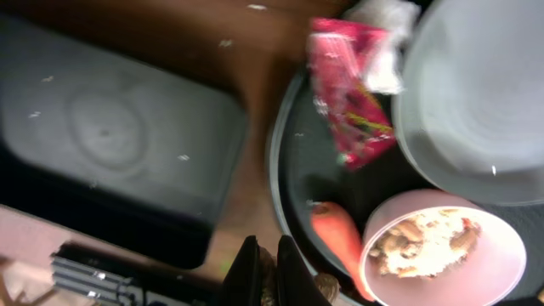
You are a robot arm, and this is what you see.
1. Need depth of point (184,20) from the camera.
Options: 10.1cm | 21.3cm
21.3cm
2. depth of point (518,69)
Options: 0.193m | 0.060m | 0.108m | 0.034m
0.193m
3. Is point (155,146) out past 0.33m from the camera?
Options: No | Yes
No
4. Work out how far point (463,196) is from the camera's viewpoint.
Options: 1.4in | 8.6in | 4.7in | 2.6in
8.6in
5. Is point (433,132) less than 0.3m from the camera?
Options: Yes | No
Yes
